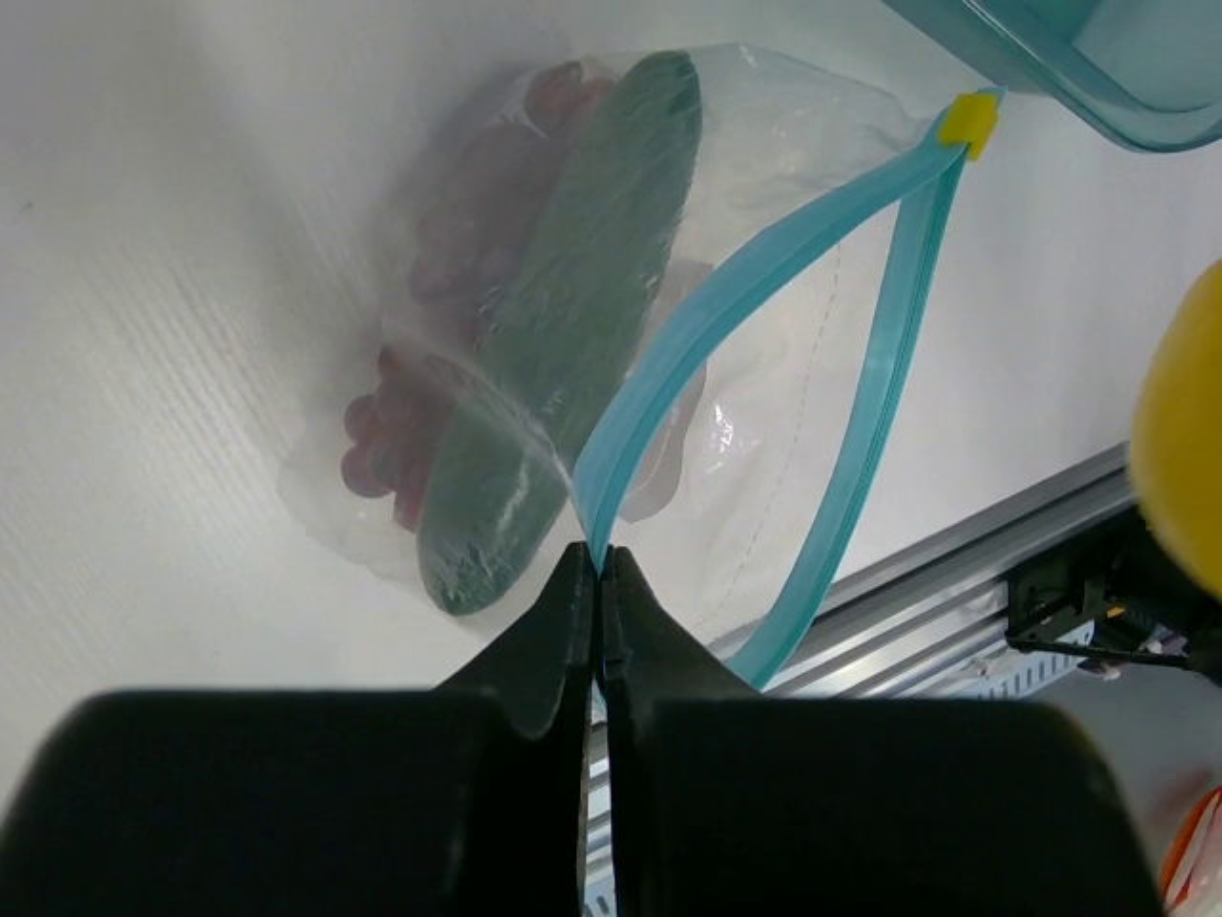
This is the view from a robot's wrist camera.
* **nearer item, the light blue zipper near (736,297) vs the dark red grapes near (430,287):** the light blue zipper
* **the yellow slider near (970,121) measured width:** 0.01 metres
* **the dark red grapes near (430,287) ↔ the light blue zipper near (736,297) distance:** 0.19 metres
